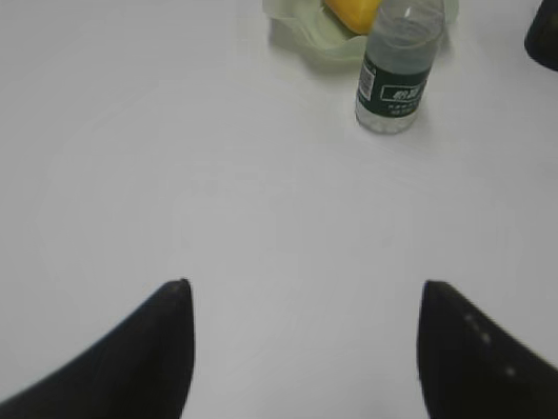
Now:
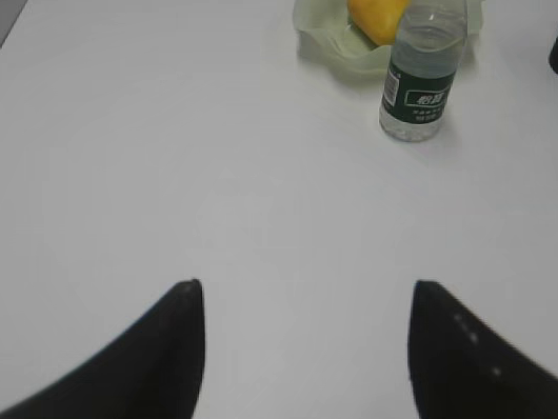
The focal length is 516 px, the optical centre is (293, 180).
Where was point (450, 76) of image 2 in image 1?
[426, 71]
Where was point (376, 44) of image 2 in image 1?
[350, 31]
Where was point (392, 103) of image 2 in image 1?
[367, 98]
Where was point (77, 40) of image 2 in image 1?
[35, 27]
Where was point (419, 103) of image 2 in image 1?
[395, 98]
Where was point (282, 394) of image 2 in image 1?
[262, 405]
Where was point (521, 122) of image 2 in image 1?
[497, 112]
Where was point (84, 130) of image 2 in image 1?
[47, 128]
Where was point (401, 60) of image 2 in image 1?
[376, 55]
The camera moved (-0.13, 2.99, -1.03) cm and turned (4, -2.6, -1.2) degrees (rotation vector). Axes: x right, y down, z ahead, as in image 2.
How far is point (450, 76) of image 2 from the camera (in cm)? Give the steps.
Match in image 1: (426, 71)
Lens distortion: small
Without the rotation = (426, 71) rotated by (-4, 2.6, 1.2) degrees = (451, 110)
Shift in y = 110 − 76 = 34 px
Pixels from centre = 110 − 180 = -70 px
Depth = (focal length × move down − pixels from centre × move ahead) ÷ shift = (516 × 2.99 − (-70) × (-1.03)) ÷ 34 = (1542.84 − 72.1) ÷ 34 = 1470.74 ÷ 34 = 43.3 cm
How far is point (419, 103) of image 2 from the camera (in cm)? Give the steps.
Match in image 1: (395, 98)
Lens distortion: small
Without the rotation = (395, 98) rotated by (-4, 2.6, 1.2) degrees = (420, 136)
Shift in y = 136 − 103 = 33 px
Pixels from centre = 136 − 180 = -44 px
Depth = (focal length × move down − pixels from centre × move ahead) ÷ shift = (516 × 2.99 − (-44) × (-1.03)) ÷ 33 = (1542.84 − 45.32) ÷ 33 = 1497.52 ÷ 33 = 45.4 cm
